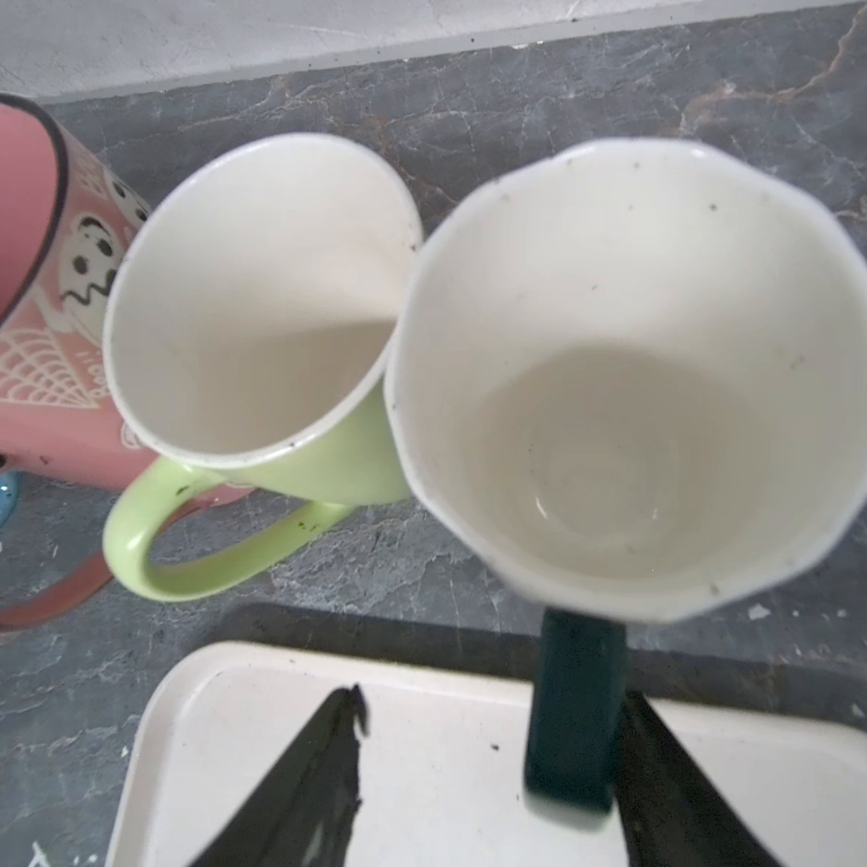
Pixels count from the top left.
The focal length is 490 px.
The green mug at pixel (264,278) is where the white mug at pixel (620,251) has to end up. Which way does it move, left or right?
Left
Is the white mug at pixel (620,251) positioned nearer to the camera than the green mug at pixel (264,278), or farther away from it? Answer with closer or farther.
Closer
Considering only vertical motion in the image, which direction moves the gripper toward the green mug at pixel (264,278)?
Up
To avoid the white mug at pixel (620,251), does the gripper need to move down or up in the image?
Down
